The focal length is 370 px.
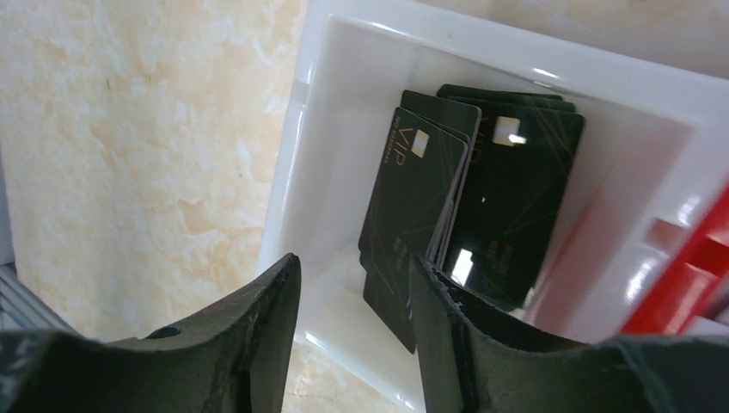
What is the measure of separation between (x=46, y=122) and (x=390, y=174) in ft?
1.248

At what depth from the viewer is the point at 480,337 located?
0.070 meters

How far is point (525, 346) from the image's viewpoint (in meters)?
0.063

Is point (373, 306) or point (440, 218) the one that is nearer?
point (440, 218)

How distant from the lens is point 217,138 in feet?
0.850

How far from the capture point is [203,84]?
10.00 inches

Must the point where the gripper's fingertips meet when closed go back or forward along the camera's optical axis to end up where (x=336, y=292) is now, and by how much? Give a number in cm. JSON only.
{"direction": "forward", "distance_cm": 6.5}

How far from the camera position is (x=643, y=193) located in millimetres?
98

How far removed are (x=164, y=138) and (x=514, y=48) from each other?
27.3 cm

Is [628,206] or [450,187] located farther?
[450,187]

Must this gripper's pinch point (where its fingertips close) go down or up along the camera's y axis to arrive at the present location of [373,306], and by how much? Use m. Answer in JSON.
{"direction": "down", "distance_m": 0.036}

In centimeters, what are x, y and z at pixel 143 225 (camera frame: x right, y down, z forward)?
(-19.7, 1.5, 32.8)

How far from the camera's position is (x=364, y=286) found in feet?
0.719

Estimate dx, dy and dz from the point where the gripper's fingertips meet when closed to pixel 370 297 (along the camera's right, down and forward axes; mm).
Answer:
(8, 31, 67)

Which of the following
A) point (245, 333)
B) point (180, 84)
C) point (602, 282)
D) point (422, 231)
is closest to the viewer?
point (245, 333)

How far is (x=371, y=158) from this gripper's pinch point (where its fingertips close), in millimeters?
57

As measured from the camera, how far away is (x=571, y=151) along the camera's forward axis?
14.0 cm

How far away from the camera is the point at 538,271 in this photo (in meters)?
0.156

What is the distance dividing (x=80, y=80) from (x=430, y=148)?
1.084ft

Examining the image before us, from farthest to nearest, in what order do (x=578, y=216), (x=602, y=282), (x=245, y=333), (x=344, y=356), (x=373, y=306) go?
1. (x=373, y=306)
2. (x=344, y=356)
3. (x=578, y=216)
4. (x=602, y=282)
5. (x=245, y=333)

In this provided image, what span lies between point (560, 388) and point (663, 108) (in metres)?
0.074

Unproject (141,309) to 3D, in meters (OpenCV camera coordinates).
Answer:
(-0.221, 0.099, 0.365)

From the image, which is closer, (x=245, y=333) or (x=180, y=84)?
(x=245, y=333)

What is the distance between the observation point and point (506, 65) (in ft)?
0.312

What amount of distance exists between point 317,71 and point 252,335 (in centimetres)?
8.4

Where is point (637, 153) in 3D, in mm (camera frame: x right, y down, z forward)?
(84, -17, 113)

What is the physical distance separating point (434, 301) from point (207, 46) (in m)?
0.233
